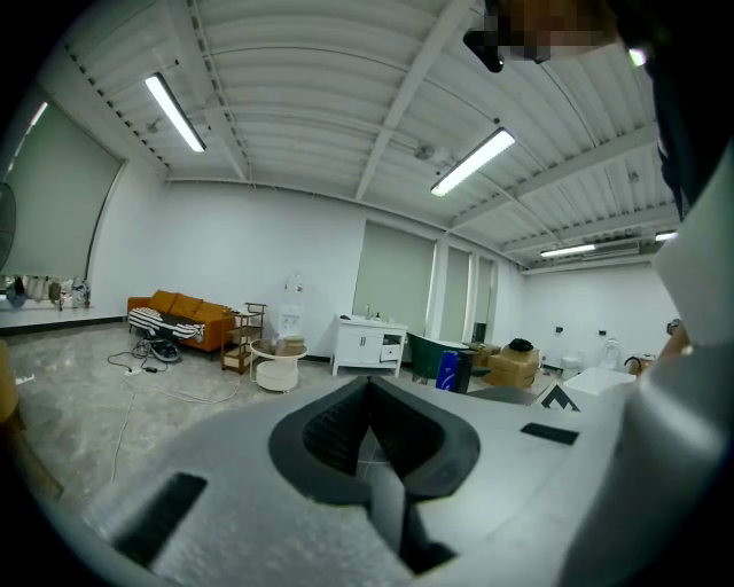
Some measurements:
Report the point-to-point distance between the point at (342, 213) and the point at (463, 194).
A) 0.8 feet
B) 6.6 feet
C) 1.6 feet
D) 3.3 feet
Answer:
B
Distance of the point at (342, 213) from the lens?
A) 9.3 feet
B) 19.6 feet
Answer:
A
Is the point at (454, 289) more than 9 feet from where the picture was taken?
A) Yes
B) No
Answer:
A
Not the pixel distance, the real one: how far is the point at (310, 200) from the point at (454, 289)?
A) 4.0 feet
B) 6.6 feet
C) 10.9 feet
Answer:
C
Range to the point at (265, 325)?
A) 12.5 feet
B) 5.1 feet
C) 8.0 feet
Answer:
C
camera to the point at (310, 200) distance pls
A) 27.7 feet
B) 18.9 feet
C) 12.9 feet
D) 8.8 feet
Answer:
D
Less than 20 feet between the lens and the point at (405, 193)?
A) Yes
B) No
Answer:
A
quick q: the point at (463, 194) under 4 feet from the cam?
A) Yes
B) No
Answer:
B
